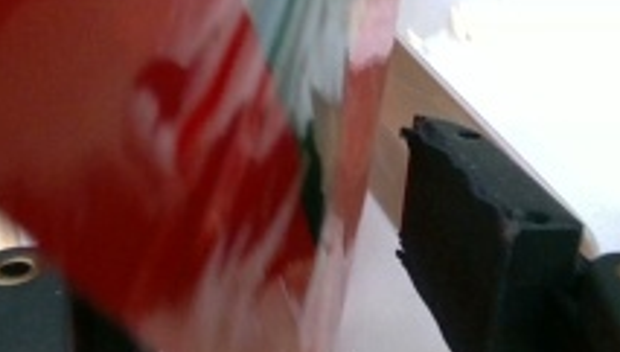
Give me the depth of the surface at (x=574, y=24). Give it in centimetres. 27.2 cm.
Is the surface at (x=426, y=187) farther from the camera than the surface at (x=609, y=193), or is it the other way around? The surface at (x=609, y=193).
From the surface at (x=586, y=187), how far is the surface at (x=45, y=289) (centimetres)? 20.7 cm.
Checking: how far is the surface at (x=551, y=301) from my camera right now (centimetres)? 7.9 cm.
